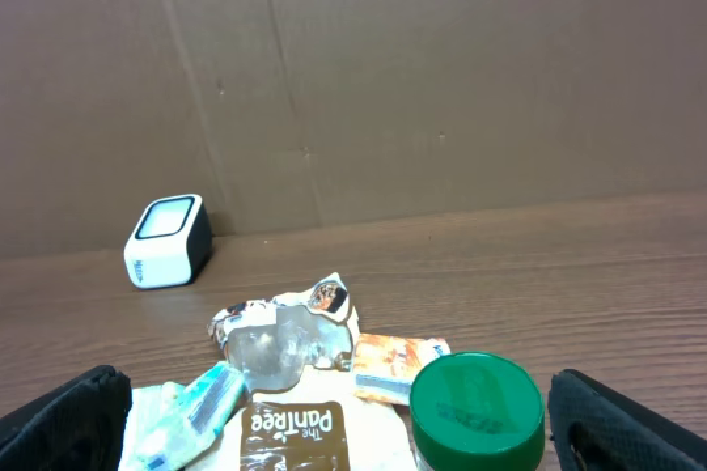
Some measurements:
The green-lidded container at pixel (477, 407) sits 14.0 cm from the gripper's fingertips.
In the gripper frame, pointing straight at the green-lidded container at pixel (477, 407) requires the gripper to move down.
